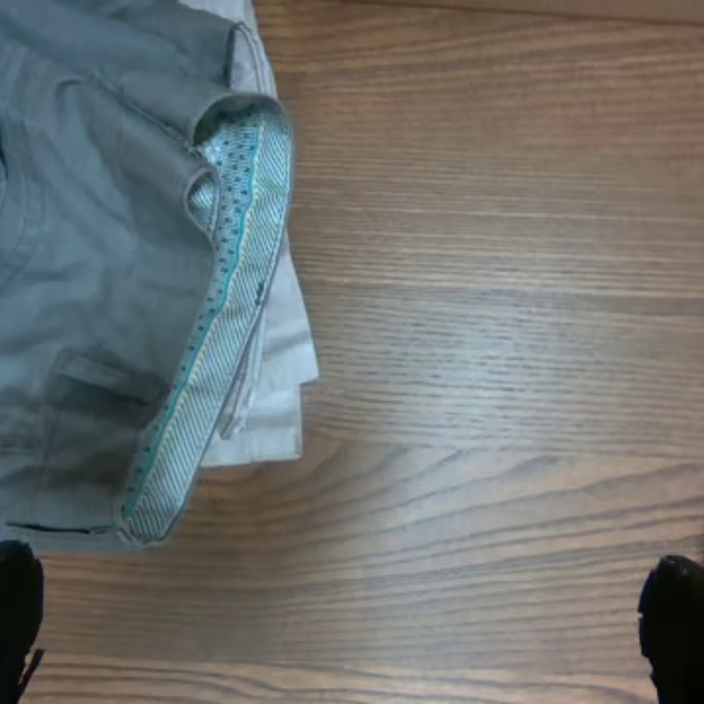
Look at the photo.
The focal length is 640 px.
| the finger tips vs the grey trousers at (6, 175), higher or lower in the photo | Lower |
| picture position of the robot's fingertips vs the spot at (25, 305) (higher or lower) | Lower |
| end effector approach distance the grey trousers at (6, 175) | 9 inches |
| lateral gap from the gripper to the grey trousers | Left 6 inches |
